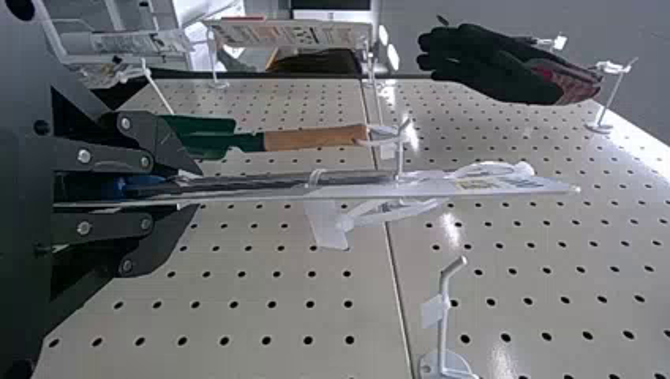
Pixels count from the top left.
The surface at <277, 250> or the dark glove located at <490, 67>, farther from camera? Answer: The dark glove located at <490, 67>
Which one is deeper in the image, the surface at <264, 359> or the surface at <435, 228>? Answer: The surface at <435, 228>
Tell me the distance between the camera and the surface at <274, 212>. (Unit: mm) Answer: 346 mm
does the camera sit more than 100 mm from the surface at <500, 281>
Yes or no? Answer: Yes
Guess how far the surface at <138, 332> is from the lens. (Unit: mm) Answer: 240 mm
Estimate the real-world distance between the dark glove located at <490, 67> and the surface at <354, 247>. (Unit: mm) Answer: 287 mm
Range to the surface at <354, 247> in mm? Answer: 307 mm
